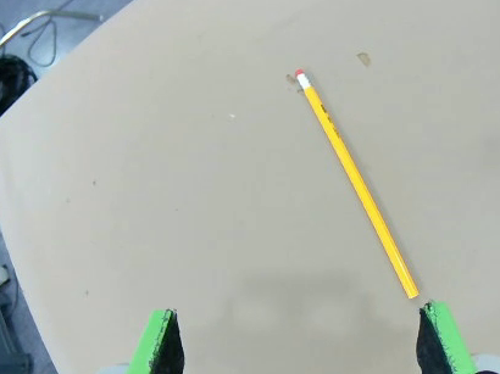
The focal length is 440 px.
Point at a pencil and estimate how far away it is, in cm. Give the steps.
Pixel: (357, 184)
Endpoints: (300, 70), (415, 297)
Size in the image = sqrt((415 - 300)^2 + (297 - 70)^2) = 254 px
True size: about 18.5 cm
Depth = focal length * true size / size in the image = 440 * 18.5 / 254 = 32.0 cm
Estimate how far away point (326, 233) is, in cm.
31.1
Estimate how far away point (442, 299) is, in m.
0.286
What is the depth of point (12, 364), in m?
1.298
